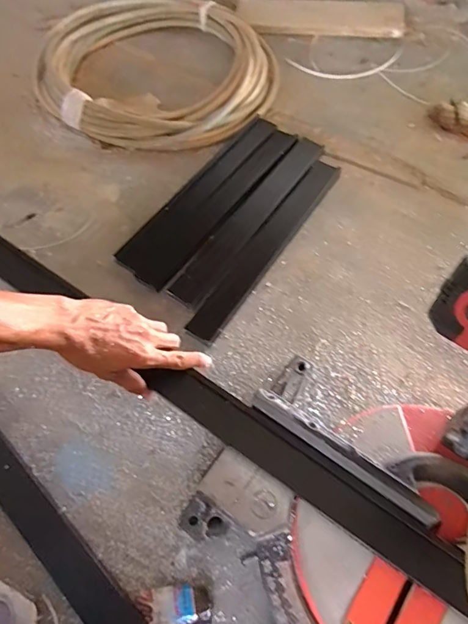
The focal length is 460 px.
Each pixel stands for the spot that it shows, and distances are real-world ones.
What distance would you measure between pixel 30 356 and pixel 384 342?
49.5cm

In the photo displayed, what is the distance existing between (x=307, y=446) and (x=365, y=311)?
0.849ft

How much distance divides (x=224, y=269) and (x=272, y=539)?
14.46 inches

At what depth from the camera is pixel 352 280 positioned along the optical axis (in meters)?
0.687

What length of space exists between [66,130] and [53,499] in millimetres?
622

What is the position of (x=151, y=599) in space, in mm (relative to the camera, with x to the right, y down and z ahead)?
(-89, 310, 491)

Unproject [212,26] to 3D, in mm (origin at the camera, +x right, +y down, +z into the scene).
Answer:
(-43, -589, 940)

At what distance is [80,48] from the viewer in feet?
2.972

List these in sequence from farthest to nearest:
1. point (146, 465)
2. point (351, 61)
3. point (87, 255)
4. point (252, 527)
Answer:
point (351, 61) > point (87, 255) > point (146, 465) > point (252, 527)

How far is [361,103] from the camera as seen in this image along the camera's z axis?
2.740 feet

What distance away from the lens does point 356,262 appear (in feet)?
2.298

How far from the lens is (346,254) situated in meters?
0.706

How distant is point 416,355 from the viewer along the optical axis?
62.4 centimetres

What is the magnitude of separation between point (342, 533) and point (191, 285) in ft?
1.236

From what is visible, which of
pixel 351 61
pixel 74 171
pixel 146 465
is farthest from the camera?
pixel 351 61

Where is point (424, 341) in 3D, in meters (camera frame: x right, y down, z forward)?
(0.265, 0.041, 0.635)

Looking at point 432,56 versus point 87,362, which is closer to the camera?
point 87,362

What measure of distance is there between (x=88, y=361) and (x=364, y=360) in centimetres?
36.2

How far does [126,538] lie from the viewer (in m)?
0.524

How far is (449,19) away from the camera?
38.31 inches

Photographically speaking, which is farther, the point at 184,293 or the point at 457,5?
the point at 457,5

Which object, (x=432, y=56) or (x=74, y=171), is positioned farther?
(x=432, y=56)

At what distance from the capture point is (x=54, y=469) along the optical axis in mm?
561
